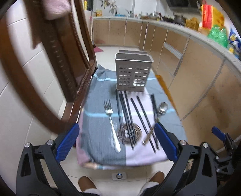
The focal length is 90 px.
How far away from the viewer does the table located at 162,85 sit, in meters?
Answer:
about 0.476 m
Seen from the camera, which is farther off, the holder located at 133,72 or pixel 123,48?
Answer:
pixel 123,48
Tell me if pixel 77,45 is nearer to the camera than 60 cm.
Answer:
yes
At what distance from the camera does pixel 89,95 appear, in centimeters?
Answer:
about 40.1 cm
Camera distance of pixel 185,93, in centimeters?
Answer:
about 66.6 cm
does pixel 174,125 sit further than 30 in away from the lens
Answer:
no
